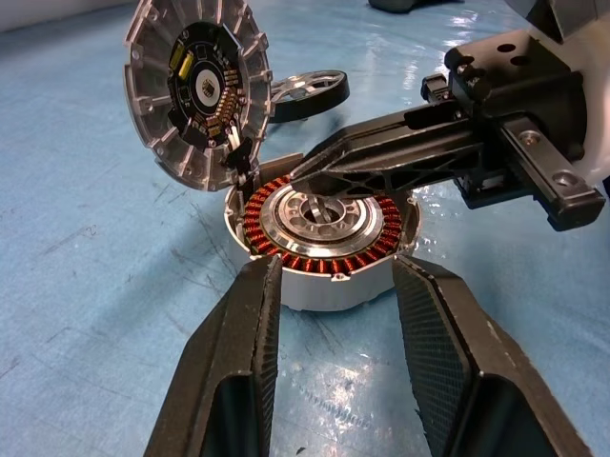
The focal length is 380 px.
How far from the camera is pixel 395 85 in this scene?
37.4cm

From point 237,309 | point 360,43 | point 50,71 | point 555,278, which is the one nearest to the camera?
point 237,309

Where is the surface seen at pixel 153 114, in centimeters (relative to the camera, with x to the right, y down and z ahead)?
(-5.6, -4.4, 14.2)

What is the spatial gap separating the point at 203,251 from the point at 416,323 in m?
0.141

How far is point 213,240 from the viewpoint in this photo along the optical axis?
0.683ft

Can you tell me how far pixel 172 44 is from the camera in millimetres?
145

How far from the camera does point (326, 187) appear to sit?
0.535ft

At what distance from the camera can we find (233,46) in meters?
0.180

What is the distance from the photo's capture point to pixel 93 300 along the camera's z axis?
0.176m

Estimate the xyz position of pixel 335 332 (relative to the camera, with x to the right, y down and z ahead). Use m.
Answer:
(0.014, 0.045, 0.166)

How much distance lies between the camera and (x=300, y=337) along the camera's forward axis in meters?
0.164

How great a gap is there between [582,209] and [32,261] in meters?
0.238

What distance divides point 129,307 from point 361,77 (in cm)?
32.1

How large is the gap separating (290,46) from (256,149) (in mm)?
313

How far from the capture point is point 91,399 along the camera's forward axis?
0.142 m

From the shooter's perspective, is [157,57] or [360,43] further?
[360,43]

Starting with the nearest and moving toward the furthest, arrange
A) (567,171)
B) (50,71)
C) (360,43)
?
(567,171)
(50,71)
(360,43)

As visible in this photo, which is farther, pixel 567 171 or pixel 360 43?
pixel 360 43

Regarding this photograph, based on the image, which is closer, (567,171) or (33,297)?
(567,171)

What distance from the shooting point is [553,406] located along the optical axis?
0.184 ft

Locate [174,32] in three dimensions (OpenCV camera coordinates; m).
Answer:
(-0.050, -0.077, 0.146)

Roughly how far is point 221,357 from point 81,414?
11.3cm

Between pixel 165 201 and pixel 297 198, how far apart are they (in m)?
0.092
